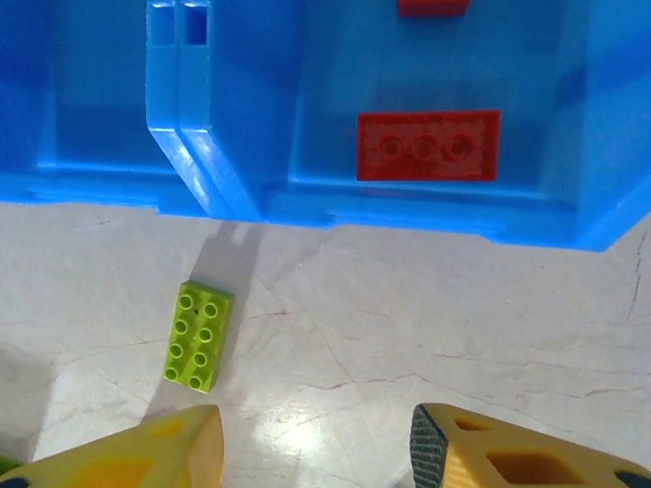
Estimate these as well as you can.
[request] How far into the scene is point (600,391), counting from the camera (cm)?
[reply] 24.3 centimeters.
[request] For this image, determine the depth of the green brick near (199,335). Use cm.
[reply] 26.4 centimeters.
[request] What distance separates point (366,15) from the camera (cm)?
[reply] 23.4 centimeters.
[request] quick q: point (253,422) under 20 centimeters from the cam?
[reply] No.
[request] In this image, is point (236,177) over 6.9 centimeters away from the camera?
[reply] Yes.
